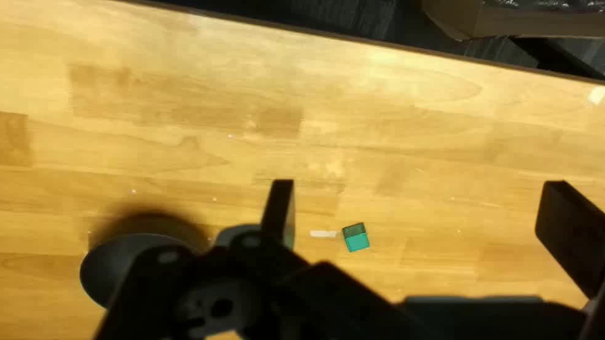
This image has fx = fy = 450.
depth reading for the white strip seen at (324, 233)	70.6cm
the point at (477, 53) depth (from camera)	134.9cm
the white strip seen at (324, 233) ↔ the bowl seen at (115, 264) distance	30.3cm
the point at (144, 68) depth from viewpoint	53.7cm
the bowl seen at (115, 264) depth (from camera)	67.1cm
